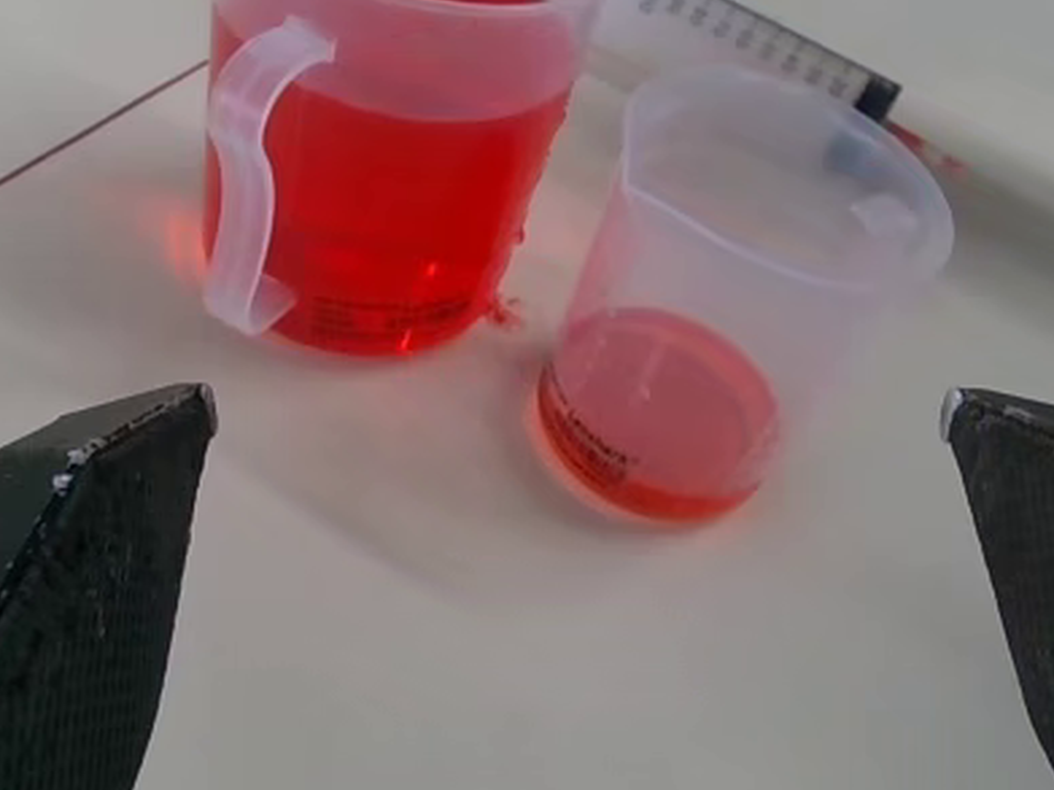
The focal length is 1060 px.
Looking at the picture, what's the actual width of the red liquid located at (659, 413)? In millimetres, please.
Roughly 56 mm
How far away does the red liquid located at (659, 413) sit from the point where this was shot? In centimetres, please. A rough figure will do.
Roughly 23 cm
